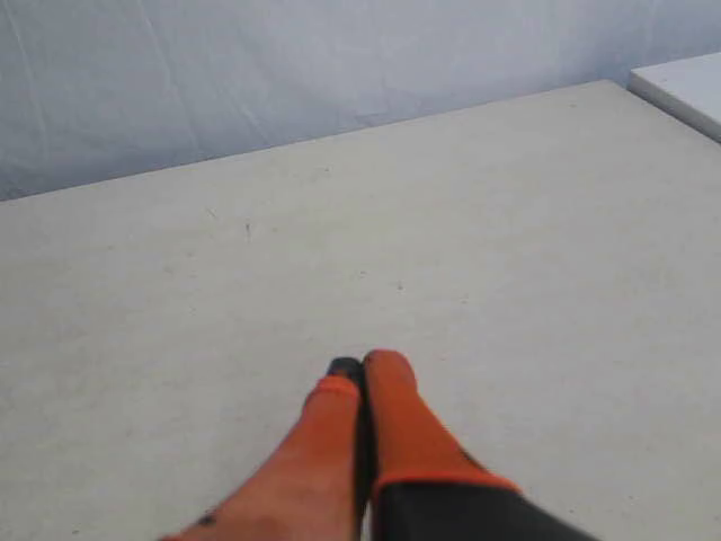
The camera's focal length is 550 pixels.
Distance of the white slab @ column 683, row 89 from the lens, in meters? I'd estimate 0.589 meters.
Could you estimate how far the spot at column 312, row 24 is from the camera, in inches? The depth is 23.1 inches.
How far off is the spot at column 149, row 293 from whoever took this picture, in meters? 0.444 meters from the camera.
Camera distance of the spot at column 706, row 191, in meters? Around 0.458 meters.
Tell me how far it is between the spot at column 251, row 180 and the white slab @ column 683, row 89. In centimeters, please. Looks like 46.3 centimeters.
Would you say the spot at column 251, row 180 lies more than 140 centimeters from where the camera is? No.
